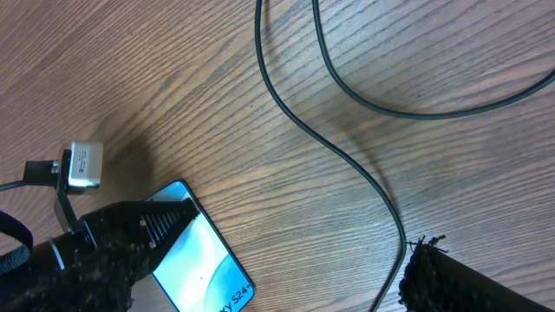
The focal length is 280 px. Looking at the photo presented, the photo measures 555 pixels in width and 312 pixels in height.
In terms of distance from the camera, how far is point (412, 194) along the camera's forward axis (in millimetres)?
249

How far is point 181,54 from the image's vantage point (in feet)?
0.90

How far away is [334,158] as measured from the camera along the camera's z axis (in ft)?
0.85

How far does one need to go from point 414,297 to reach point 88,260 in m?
0.10

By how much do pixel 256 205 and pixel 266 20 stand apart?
0.18m

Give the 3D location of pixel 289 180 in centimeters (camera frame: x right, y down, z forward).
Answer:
(1.4, 2.5, 27.8)

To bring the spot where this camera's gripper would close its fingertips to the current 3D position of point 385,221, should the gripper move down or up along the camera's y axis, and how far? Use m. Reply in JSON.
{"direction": "down", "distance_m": 0.027}

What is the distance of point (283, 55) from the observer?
248 millimetres

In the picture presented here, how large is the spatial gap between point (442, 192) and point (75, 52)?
39.9 cm

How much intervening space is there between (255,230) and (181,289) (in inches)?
5.20

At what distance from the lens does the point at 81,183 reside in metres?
0.24

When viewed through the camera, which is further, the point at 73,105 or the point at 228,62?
the point at 73,105

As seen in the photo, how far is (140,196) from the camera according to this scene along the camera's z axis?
1.100 feet

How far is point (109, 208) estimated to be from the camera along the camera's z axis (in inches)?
9.23

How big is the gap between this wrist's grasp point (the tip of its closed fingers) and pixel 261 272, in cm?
24.3

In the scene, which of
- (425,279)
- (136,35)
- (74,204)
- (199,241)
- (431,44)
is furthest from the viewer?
(74,204)

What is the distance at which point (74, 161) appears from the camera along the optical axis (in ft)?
0.78

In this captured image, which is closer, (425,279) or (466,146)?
(425,279)

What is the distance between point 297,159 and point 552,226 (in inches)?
8.44

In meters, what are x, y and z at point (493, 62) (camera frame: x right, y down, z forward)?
(0.163, -0.069, 0.208)

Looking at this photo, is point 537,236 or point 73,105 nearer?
point 537,236

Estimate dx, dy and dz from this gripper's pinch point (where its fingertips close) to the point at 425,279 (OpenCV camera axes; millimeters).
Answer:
(46, 3, -9)

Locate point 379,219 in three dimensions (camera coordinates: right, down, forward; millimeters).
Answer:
(98, 61, 263)

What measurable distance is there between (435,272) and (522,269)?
0.24 m

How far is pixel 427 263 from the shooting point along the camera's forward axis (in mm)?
85

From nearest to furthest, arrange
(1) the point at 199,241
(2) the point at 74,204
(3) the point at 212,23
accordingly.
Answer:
(3) the point at 212,23 → (1) the point at 199,241 → (2) the point at 74,204

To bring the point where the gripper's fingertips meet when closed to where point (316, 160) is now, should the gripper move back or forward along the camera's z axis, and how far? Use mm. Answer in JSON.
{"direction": "forward", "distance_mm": 170}
